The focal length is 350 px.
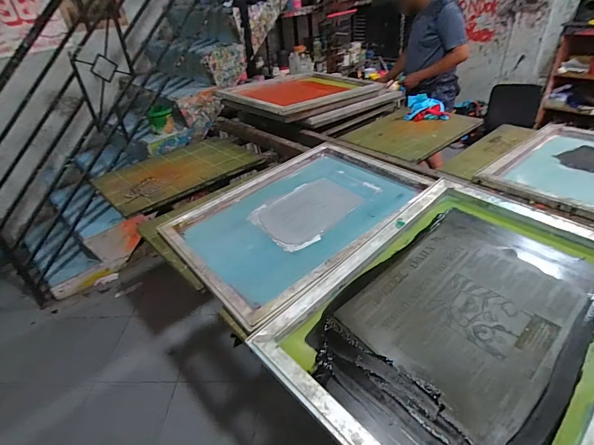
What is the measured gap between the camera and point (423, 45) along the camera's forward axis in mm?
2370

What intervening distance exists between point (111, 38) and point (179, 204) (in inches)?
71.10

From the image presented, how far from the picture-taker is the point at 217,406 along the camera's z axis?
1.619 m

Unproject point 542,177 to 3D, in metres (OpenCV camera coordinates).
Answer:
(0.873, -0.161, 1.233)

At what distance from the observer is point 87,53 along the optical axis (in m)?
2.328

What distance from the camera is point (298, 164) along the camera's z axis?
1.365 m

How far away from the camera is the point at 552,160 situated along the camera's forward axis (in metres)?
1.302

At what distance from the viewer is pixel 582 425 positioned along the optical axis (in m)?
0.519

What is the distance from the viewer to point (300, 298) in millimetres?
760

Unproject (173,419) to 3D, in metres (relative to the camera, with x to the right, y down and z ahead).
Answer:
(-0.580, 0.926, 1.628)

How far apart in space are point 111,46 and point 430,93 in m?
2.258

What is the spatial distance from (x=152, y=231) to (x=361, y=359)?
2.593 ft

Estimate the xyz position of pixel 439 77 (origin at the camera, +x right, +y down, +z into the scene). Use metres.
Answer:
(0.989, -1.012, 2.413)

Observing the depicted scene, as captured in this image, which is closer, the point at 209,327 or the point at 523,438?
the point at 523,438

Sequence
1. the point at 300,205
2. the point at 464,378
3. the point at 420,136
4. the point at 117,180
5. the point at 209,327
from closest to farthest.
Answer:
the point at 464,378, the point at 300,205, the point at 117,180, the point at 420,136, the point at 209,327

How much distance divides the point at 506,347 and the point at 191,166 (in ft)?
4.470

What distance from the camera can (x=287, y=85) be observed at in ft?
7.590

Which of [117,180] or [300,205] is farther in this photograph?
[117,180]

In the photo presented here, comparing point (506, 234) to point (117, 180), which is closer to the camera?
point (506, 234)

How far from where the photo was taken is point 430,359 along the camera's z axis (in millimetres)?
648

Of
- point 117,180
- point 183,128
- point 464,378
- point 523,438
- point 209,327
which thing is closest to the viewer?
point 523,438

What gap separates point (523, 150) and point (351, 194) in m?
0.769

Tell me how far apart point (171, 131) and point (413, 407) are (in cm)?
259.9
